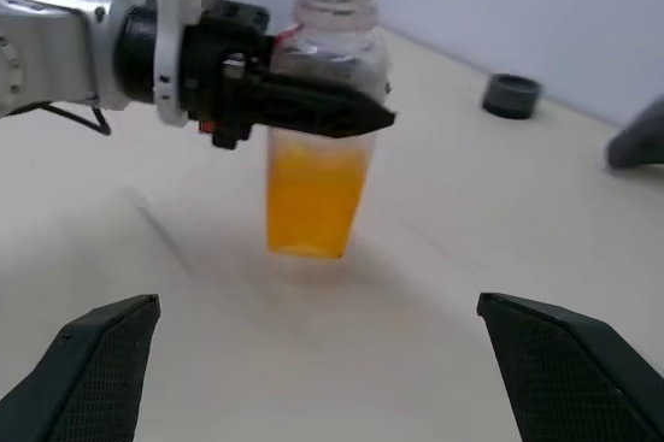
The depth of the cap at (x=512, y=95) is 54.5cm.
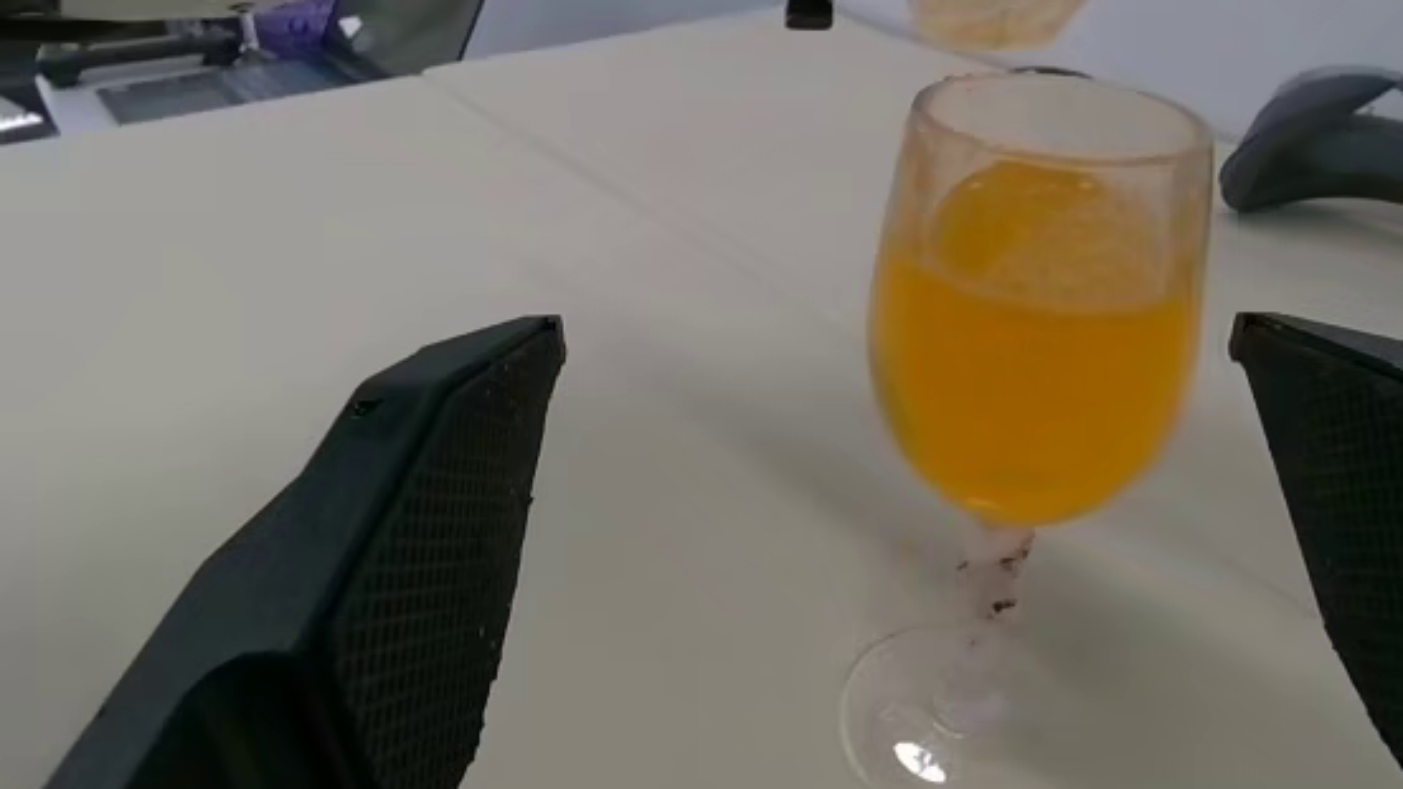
The depth of the drink at (x=1041, y=305) is 17.5cm.
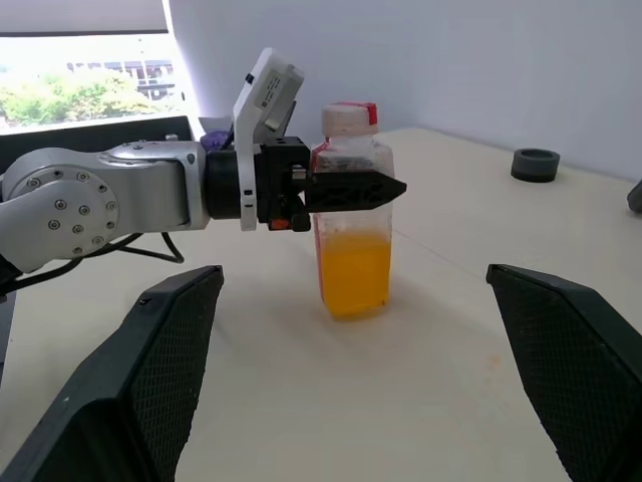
The depth of the bottle at (x=353, y=241) is 29.0cm.
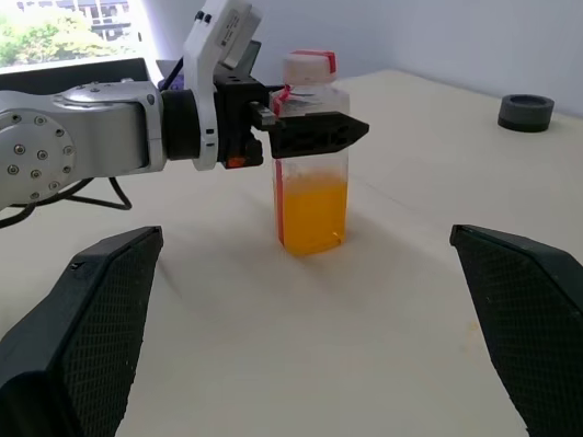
The depth of the cap at (x=307, y=67) is 28.2cm.
